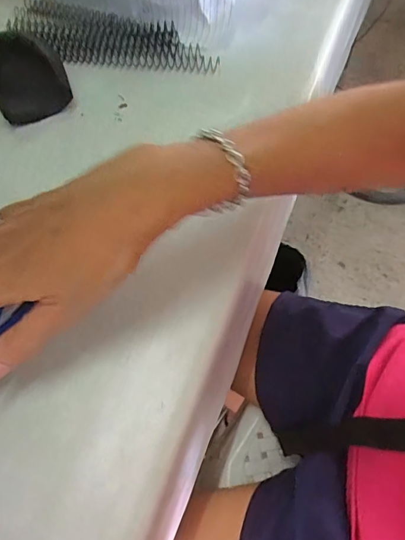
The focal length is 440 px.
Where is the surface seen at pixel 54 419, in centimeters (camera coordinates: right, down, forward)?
(-8.9, 9.0, 25.9)

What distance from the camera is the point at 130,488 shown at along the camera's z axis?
0.25 metres

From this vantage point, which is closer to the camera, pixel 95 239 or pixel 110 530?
pixel 95 239

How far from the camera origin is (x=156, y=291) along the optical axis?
0.956 ft

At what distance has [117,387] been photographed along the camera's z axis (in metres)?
0.27

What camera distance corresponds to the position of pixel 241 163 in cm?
22.5

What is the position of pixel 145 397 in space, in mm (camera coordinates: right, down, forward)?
(-35, 78, 266)

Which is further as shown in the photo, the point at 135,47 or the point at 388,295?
the point at 388,295

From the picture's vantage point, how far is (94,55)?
0.39 metres

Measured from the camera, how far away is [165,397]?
0.877 feet

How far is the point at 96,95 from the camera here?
375 millimetres

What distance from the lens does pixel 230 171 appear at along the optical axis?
22.3 centimetres

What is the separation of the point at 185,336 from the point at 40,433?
0.343 ft

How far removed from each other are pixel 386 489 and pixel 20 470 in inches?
10.00

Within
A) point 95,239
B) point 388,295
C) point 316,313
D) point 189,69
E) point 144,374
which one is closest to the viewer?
point 95,239

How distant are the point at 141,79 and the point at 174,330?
23.3 cm

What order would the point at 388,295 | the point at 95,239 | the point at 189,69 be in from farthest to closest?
the point at 388,295 > the point at 189,69 > the point at 95,239

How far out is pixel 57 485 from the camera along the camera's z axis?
243 mm

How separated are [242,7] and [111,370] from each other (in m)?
0.35

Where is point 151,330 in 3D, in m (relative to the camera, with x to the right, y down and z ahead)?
(-0.034, 0.040, 0.284)

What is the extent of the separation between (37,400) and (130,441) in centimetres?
6.3

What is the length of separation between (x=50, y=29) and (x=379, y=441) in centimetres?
45.0

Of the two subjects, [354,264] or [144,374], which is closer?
[144,374]
